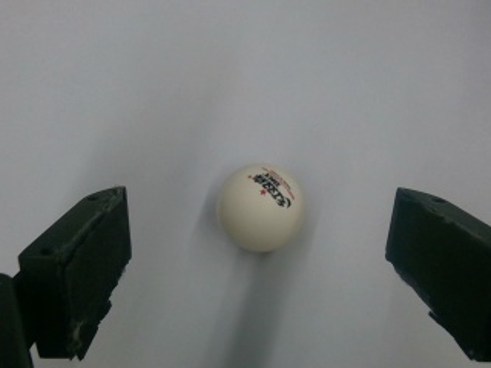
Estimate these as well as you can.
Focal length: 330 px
Question: Length of the straight line joining the surface at (x=187, y=226) and the ball near (x=260, y=208)? Tell me briefly.
Answer: Straight line: 58mm.

Question: Which of the surface at (x=287, y=264) and the ball near (x=260, y=208) is at the front, depth-wise? Tell me briefly.
Answer: the ball near (x=260, y=208)

Question: Which is closer to where the photo was taken from, the surface at (x=72, y=322) or the surface at (x=400, y=313)? Answer in a sentence.
Answer: The nearer one is the surface at (x=72, y=322).

Question: Between the surface at (x=297, y=123) and the surface at (x=398, y=17), what's the distance? Answer in a sentence.
Answer: It's about 98mm.

Question: Which one is closer up, the surface at (x=187, y=226) or the surface at (x=398, y=17)? Tell me briefly.
Answer: the surface at (x=187, y=226)

Question: Camera distance of the surface at (x=185, y=244)? Tell me briefly.
Answer: Roughly 180mm.

